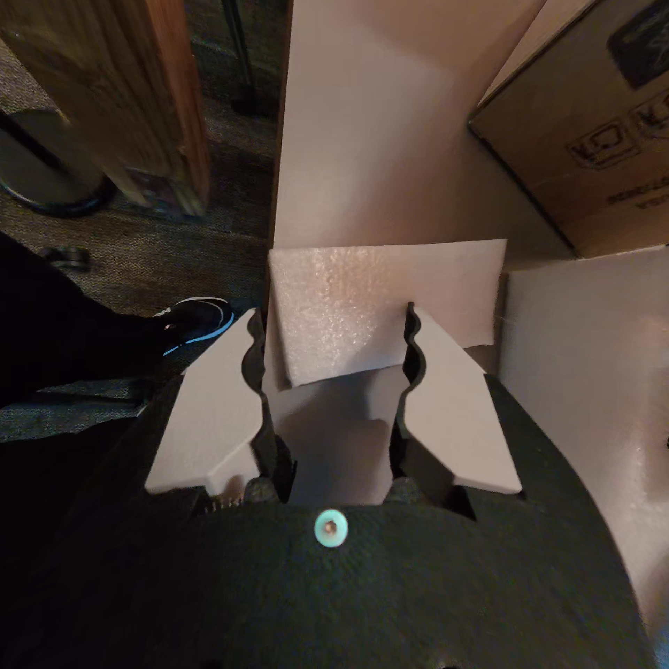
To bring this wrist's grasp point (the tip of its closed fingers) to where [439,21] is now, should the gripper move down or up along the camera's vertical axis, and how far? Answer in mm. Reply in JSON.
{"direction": "up", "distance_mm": 161}

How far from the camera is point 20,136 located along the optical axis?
567 mm

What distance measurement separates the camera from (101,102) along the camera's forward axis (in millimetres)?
407

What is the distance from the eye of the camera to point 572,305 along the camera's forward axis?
0.456ft

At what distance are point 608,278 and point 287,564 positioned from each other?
166mm

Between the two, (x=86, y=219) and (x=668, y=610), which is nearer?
(x=668, y=610)

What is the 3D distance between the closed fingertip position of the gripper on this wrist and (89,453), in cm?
16.1

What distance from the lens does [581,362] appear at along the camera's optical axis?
0.134 metres

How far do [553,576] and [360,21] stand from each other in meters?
0.223

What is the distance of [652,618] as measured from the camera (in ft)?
0.406

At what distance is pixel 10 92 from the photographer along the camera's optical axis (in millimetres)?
674

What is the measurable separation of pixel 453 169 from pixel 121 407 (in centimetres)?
86.0

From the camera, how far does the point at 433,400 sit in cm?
8.0

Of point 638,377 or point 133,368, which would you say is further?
point 133,368

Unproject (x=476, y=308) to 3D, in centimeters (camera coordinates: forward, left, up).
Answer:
(16.5, -8.4, 1.5)

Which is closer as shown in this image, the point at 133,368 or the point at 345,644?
the point at 345,644

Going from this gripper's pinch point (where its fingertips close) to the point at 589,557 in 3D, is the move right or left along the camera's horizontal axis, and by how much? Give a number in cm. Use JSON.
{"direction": "right", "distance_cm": 4.5}

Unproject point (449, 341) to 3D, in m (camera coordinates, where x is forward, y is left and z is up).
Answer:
(0.105, -0.043, -0.003)

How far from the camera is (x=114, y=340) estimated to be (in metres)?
0.424

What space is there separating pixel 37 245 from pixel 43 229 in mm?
42

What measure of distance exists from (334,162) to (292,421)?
132 mm

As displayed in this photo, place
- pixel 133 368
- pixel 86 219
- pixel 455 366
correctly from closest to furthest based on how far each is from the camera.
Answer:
1. pixel 455 366
2. pixel 133 368
3. pixel 86 219

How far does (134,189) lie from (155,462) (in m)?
0.831

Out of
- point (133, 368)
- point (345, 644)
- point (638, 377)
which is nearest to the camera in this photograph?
point (345, 644)

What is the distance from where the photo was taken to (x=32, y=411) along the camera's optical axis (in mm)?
694

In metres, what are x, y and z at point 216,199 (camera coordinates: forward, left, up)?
(0.818, 0.345, 0.395)

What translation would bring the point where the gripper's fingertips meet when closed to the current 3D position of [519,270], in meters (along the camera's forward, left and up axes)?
(0.030, -0.120, 0.027)
